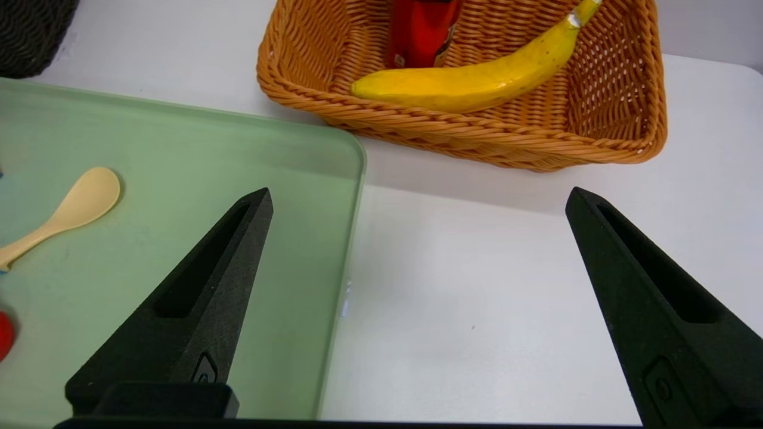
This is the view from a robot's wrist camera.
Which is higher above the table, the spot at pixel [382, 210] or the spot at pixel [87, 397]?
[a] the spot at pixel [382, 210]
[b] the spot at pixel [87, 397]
b
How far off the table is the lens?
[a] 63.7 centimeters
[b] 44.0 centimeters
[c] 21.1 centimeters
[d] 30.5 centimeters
d
